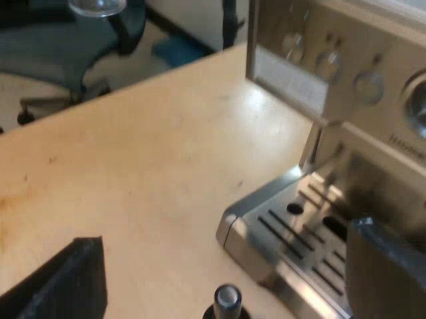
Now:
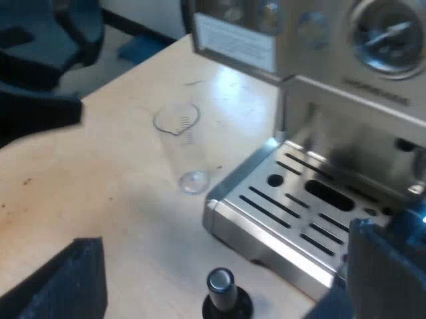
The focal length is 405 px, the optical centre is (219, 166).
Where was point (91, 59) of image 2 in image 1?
[127, 50]
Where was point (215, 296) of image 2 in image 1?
[220, 310]
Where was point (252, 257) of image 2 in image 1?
[259, 279]
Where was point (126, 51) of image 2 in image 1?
[160, 47]
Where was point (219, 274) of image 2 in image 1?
[228, 291]
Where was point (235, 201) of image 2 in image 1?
[253, 221]
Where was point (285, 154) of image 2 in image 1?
[308, 185]
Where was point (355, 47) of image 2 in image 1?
[407, 113]
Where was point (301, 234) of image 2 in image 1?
[312, 267]
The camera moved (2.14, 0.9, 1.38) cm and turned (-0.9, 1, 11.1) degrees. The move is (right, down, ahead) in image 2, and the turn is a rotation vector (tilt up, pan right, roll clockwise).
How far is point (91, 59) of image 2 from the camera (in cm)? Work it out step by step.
In image 1: (127, 50)
Lens distortion: small
Without the rotation = (127, 50) rotated by (0.9, -1, -11.1) degrees = (98, 63)
Shift in x = 98 - 91 = 7 px, too small to triangulate
Depth ≈ 145.7 cm
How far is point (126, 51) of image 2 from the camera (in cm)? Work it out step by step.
In image 1: (160, 47)
Lens distortion: small
Without the rotation = (160, 47) rotated by (0.9, -1, -11.1) degrees = (130, 54)
Shift in x = 130 - 126 = 4 px, too small to triangulate
Depth ≈ 232.3 cm
